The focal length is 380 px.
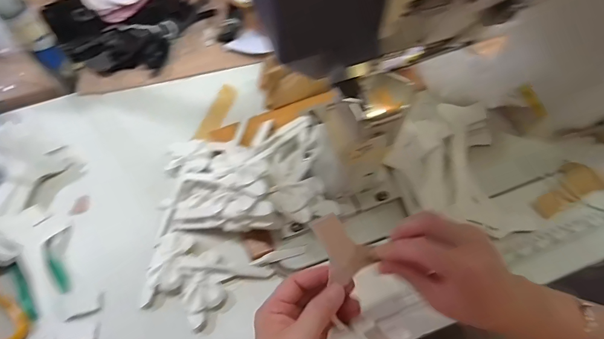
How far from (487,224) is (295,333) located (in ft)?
0.980

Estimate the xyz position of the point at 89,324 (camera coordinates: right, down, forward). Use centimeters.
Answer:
(-23.5, 17.1, 41.4)

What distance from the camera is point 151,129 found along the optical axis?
1.914ft

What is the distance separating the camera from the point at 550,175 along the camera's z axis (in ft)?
1.606

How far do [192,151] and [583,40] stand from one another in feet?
1.656

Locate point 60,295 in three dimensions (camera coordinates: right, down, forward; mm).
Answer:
(-275, 143, 427)

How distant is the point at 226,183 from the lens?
43.3 cm

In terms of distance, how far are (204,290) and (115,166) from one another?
250mm

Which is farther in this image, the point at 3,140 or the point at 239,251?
the point at 3,140

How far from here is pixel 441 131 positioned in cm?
49.5

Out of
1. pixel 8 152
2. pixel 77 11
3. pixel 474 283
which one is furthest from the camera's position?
pixel 77 11

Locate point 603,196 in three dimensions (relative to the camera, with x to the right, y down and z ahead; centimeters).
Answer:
(37.4, 3.4, 46.6)

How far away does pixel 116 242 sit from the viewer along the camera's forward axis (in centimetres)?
47.9

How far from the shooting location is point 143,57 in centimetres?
64.1

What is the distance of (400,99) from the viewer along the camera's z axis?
0.343 m

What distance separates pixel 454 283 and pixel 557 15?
14.98 inches

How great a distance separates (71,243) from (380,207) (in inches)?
15.35

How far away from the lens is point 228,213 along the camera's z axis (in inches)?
16.93

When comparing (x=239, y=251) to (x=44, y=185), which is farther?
(x=44, y=185)

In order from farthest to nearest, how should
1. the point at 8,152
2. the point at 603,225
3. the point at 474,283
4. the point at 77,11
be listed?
the point at 77,11 → the point at 8,152 → the point at 603,225 → the point at 474,283

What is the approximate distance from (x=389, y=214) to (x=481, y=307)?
0.194m

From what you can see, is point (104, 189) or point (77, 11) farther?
point (77, 11)

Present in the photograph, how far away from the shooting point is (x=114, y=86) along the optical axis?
0.620m
